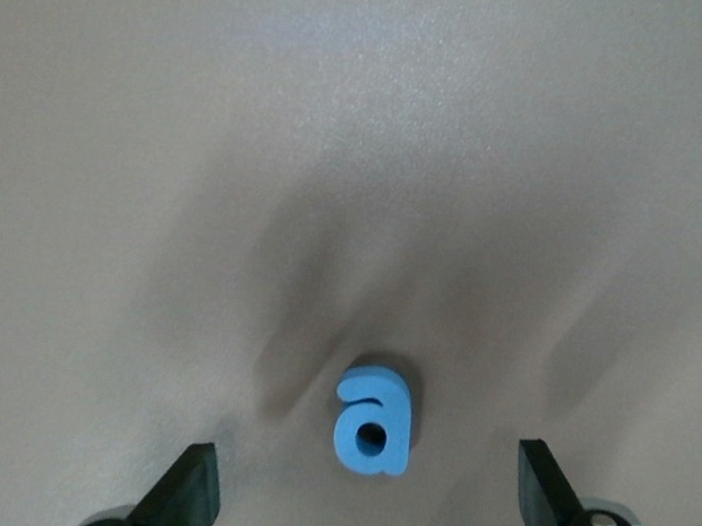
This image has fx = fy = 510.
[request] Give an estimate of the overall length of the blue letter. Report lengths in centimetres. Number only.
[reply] 3.5
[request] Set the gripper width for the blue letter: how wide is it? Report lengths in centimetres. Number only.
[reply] 2.3
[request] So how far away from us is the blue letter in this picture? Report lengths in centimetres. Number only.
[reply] 16.8
